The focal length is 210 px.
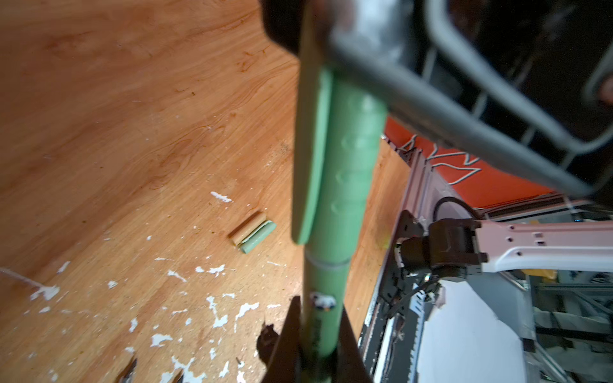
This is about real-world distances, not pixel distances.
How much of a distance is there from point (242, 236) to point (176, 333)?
0.117m

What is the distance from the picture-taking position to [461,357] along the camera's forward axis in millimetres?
438

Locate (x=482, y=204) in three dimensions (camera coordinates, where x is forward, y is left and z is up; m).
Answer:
(0.643, -0.509, -0.056)

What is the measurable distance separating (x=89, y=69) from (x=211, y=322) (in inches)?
13.16

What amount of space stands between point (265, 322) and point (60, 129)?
0.320 m

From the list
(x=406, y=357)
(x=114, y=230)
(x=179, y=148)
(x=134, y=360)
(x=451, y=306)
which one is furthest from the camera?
(x=451, y=306)

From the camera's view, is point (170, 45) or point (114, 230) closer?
point (114, 230)

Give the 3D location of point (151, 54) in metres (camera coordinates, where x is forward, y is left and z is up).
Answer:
(0.322, 0.240, 0.182)

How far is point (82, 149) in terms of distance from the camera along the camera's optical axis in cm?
24.6

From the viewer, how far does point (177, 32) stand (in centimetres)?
35.6

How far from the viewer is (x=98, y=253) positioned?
0.225 metres

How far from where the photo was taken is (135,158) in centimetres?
26.9

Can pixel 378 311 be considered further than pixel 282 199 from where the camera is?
Yes

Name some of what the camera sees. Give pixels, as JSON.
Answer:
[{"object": "dark green cap", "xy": [351, 159]}, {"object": "dark green pen", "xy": [328, 281]}]

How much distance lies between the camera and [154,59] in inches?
12.68

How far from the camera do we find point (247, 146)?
0.353 m

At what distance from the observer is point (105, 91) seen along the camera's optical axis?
0.277 m

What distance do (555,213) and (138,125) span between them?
871 millimetres
